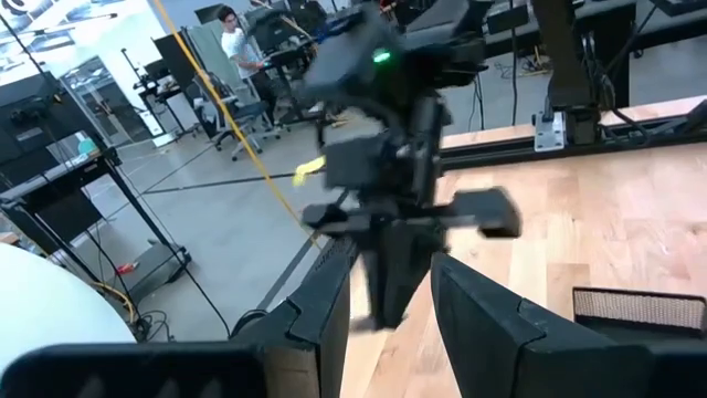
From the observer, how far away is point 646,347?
0.037 meters

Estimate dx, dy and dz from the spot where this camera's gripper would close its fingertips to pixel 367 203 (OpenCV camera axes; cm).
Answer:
(-0.2, -1.8, 16.4)

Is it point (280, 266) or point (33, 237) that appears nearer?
point (280, 266)

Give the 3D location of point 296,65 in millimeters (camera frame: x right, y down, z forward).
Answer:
(-742, -1700, 4431)

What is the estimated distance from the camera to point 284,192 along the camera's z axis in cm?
315.6

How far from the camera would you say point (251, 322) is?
4.642 feet

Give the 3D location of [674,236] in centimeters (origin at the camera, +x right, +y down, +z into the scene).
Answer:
(40.1, 4.2, 44.6)

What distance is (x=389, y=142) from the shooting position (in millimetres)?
242

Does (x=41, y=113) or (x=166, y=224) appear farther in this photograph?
(x=166, y=224)

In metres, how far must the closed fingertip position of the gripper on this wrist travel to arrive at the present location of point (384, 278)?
0.158

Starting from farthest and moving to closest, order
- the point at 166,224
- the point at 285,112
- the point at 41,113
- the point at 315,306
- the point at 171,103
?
the point at 171,103
the point at 285,112
the point at 166,224
the point at 41,113
the point at 315,306

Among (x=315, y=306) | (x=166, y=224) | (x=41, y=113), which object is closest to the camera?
(x=315, y=306)

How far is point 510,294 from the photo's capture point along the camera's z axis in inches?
3.00

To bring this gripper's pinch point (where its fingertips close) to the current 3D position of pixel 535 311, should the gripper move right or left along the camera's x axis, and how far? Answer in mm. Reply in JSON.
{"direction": "right", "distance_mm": 25}

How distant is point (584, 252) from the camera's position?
47.3cm

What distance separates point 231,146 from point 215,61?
119.1 centimetres

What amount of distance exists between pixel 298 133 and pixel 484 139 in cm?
394.3

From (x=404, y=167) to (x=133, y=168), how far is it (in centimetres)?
633.9

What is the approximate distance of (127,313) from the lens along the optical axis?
2278 millimetres

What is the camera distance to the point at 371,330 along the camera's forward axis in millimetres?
271

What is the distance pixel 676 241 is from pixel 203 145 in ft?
19.379

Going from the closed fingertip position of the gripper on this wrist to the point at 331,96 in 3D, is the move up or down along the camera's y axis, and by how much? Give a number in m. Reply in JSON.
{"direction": "up", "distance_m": 0.094}

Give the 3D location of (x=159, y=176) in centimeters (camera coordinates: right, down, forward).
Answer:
(-273.9, -36.8, 495.2)

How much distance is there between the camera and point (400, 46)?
27.6 centimetres

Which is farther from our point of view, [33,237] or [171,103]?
[171,103]

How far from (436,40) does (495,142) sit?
0.548 metres

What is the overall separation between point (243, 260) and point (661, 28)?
2346 mm
